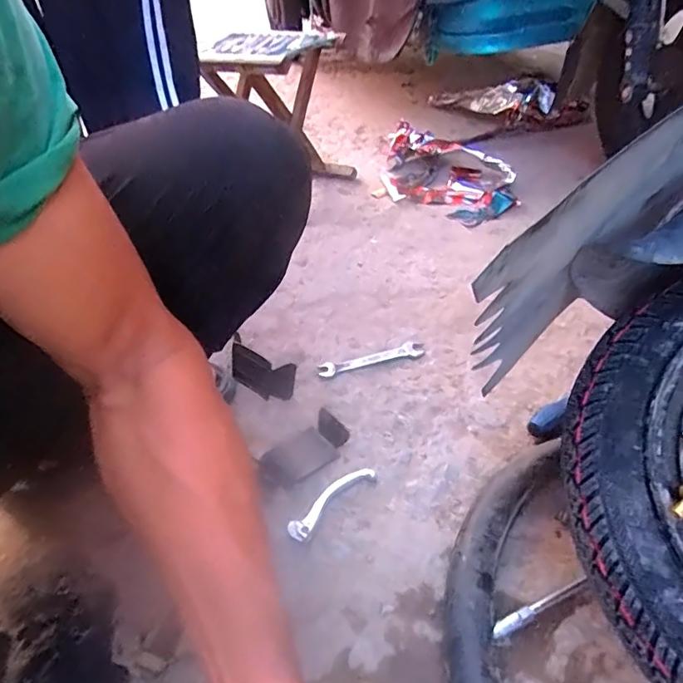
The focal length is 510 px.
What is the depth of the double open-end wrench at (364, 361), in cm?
72.3
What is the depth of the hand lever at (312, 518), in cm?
54.9
